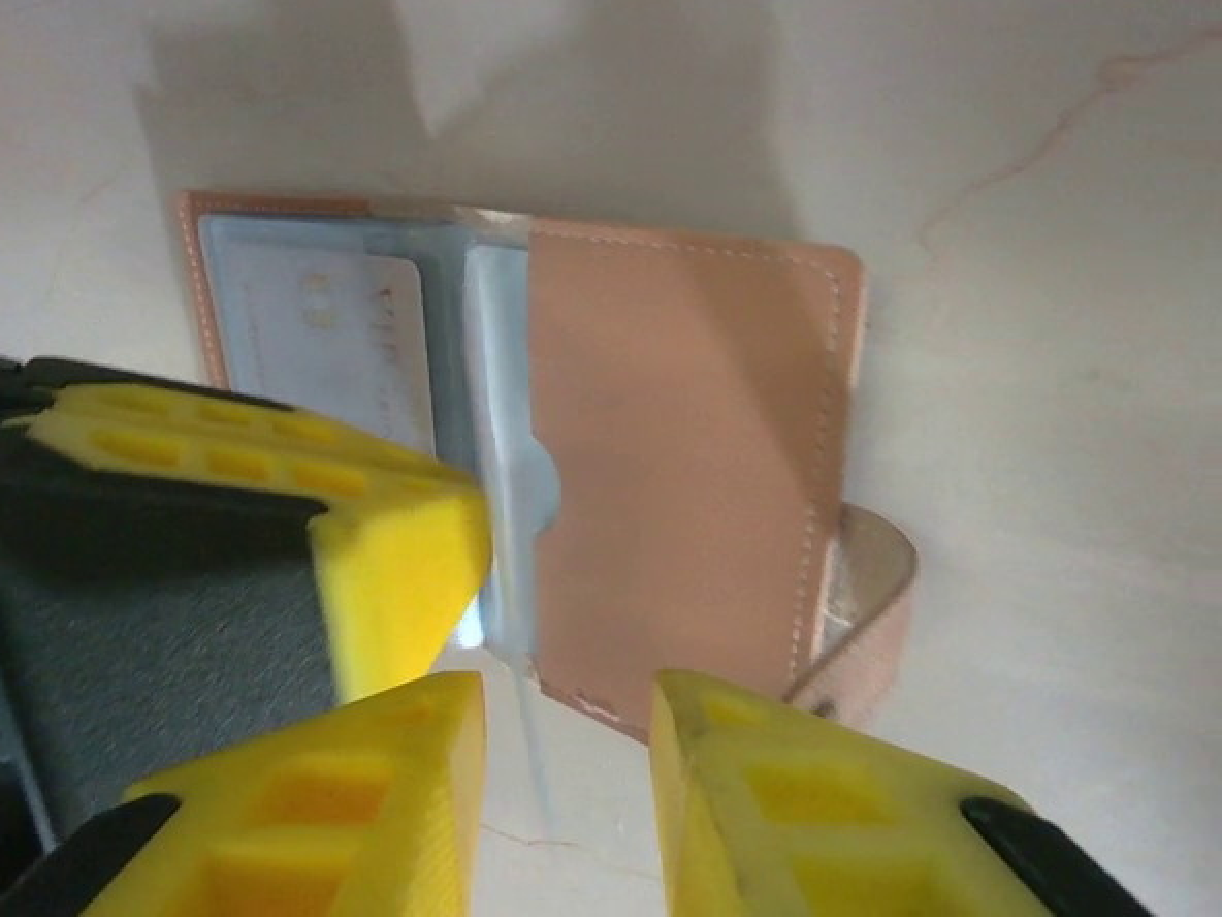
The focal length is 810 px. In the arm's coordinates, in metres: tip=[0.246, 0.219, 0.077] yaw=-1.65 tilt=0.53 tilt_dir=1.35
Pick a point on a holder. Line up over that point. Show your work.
Holder: pixel (686, 463)
Where the gripper would land: (732, 512)
Offset right in the image ≈ -0.009 m
Offset up in the image ≈ 0.006 m
Image right, in the arm's axes = (cos(yaw), sin(yaw)) = (cos(-1.65), sin(-1.65)) = (-0.079, -0.997)
Image up, in the arm's axes = (-sin(yaw), cos(yaw)) = (0.997, -0.079)
Move = offset right × image right + offset up × image up = -0.009 × (-0.079, -0.997) + 0.006 × (0.997, -0.079) = (0.007, 0.008) m
Target = tip + move = (0.246, 0.219) + (0.007, 0.008) = (0.253, 0.227) m
Distance to move = √(0.007² + 0.008²) = 0.011 m
Lined up before moving (within 0.02 m)? 0.011 < 0.02, so yes
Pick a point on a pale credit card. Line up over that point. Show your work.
Pale credit card: pixel (325, 329)
Where the gripper would land: (732, 512)
Offset right in the image ≈ -0.086 m
Offset up in the image ≈ 0.020 m
Image right, in the arm's axes = (cos(yaw), sin(yaw)) = (cos(-1.65), sin(-1.65)) = (-0.079, -0.997)
Image up, in the arm's axes = (-sin(yaw), cos(yaw)) = (0.997, -0.079)
Move = offset right × image right + offset up × image up = -0.086 × (-0.079, -0.997) + 0.020 × (0.997, -0.079) = (0.027, 0.084) m
Target = tip + move = (0.246, 0.219) + (0.027, 0.084) = (0.273, 0.303) m
Distance to move = √(0.027² + 0.084²) = 0.088 m
Lined up before moving (within 0.02 m)? 0.088 ≥ 0.02, so no
